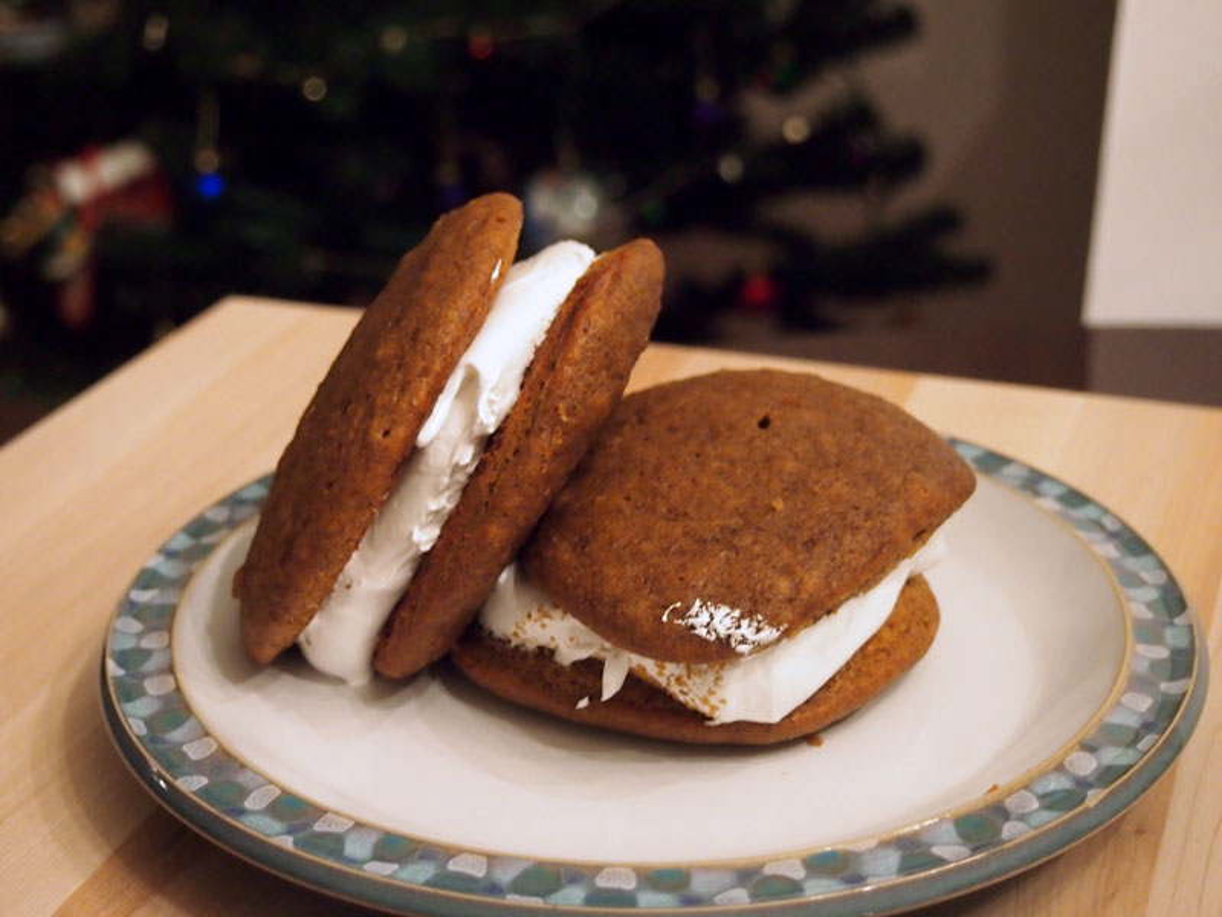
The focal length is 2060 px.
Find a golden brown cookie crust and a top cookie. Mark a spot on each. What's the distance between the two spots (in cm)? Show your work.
Golden brown cookie crust: at (671, 714), depth ≈ 36.1 cm
Top cookie: at (371, 419), depth ≈ 35.4 cm
Offset in the image plane ≈ 7.3 cm
Depth offset = 36.1 - 35.4 = 0.7 cm
Distance = √(offset in the image plane² + depth offset²) = √(7.3² + 0.7²) = 7.3 cm
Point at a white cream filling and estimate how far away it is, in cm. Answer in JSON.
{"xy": [709, 682], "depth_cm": 35.5}
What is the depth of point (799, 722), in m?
0.36
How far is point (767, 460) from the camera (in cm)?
37.2
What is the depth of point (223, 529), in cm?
43.0
